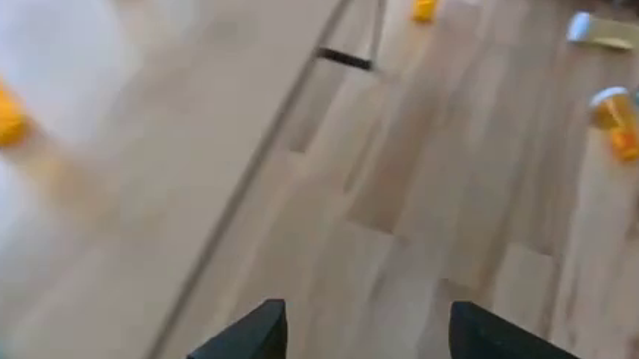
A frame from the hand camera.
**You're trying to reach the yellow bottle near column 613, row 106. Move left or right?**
Right

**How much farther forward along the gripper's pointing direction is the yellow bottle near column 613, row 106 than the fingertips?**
33.0 centimetres

